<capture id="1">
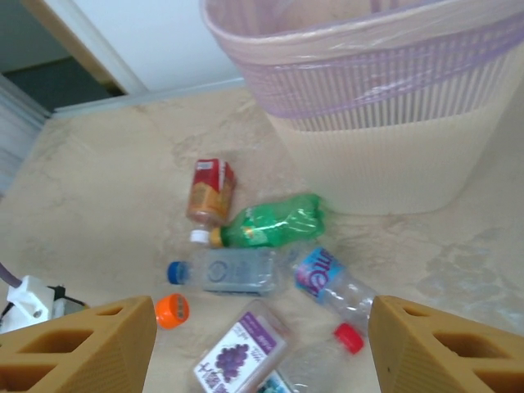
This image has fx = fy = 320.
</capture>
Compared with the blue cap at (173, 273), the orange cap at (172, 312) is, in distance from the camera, closer.
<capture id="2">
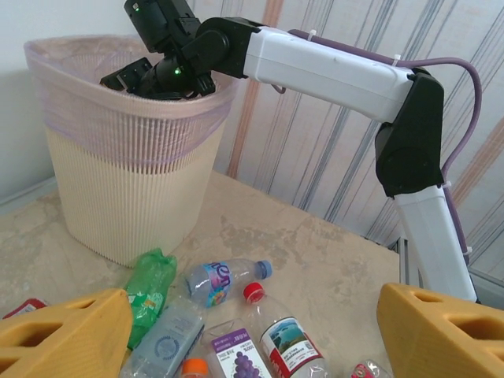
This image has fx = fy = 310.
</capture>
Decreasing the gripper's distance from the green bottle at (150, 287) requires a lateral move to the left.
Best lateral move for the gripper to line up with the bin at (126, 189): left.
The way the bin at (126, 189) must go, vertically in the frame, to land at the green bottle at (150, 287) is down.
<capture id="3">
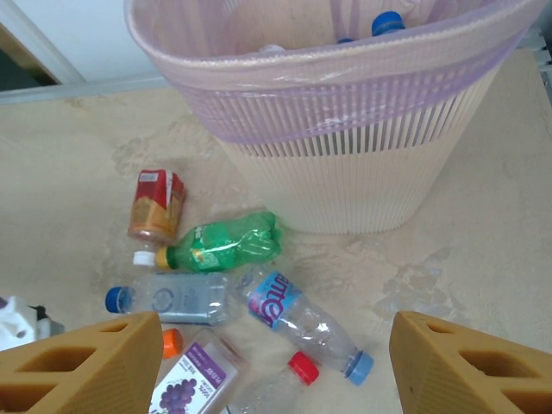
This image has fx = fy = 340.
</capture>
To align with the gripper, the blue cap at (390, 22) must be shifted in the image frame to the left.
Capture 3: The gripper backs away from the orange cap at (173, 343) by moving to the right.
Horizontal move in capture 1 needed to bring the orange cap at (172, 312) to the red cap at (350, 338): right.
